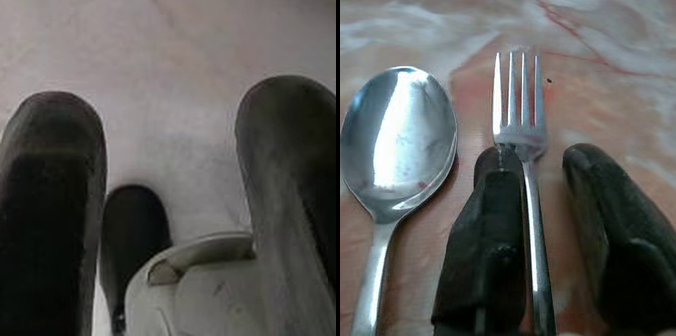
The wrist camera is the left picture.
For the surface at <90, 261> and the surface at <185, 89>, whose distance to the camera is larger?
surface at <185, 89>

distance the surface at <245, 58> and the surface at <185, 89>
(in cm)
6.9

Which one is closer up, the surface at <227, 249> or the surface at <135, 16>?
surface at <227, 249>

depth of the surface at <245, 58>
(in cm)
66.3

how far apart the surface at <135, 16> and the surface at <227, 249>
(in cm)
37.6

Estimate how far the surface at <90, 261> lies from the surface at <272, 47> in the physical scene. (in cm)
61.2

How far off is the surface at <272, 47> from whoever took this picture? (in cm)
66.5

